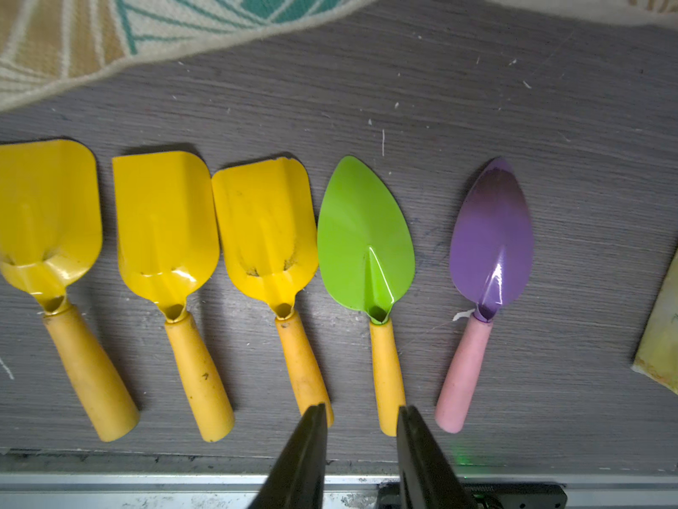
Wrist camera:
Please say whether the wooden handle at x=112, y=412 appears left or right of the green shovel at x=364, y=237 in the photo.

left

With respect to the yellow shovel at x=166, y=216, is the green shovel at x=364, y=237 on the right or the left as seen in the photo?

right

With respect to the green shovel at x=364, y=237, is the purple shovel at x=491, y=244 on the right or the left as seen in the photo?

right

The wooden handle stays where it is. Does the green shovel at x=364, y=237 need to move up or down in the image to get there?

down

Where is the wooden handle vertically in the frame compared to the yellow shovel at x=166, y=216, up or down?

down

